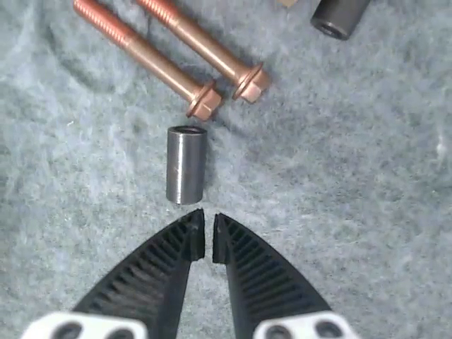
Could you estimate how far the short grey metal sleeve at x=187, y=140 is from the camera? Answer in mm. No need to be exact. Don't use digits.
One hundred forty-four millimetres
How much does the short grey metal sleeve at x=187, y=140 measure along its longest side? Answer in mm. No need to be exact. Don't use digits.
Thirty-seven millimetres
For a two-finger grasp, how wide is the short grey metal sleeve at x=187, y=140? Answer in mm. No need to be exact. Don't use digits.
Eighteen millimetres
